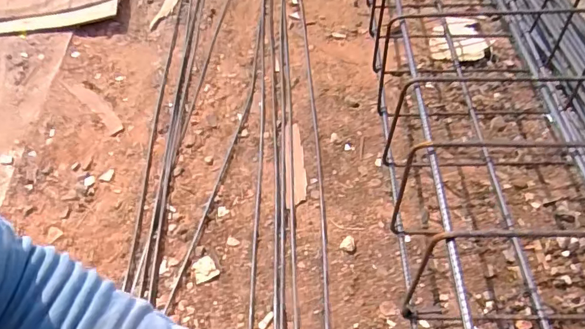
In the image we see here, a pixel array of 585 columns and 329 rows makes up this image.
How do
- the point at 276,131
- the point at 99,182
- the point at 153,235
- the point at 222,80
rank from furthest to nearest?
the point at 222,80
the point at 276,131
the point at 99,182
the point at 153,235

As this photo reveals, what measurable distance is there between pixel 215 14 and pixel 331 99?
51.5 centimetres

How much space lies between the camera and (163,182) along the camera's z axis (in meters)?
0.97

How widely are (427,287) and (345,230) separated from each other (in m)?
0.18

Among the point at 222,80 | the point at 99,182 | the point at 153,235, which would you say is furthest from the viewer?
the point at 222,80

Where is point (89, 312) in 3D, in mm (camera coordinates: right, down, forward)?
(-136, 99, 307)

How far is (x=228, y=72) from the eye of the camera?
3.998ft

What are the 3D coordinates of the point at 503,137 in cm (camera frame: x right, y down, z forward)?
(49.2, -6.3, 106.5)

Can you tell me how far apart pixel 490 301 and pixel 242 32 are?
95.1cm

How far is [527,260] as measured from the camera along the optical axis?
0.83 meters

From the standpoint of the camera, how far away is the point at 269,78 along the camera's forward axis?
1.19m

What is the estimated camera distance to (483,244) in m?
0.85

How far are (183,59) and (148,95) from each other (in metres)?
0.14

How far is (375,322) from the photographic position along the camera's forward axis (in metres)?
0.77

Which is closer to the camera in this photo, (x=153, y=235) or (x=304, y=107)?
(x=153, y=235)

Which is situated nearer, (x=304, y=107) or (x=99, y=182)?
(x=99, y=182)

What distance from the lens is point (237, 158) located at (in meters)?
1.01

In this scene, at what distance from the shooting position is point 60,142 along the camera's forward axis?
3.425 feet

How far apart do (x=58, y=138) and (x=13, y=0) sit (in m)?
0.60

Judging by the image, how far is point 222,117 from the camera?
3.626 feet

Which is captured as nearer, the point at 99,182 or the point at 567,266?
the point at 567,266

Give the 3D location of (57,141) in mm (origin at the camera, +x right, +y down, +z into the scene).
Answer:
(-537, -52, 1045)

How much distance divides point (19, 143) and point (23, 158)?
3.7cm
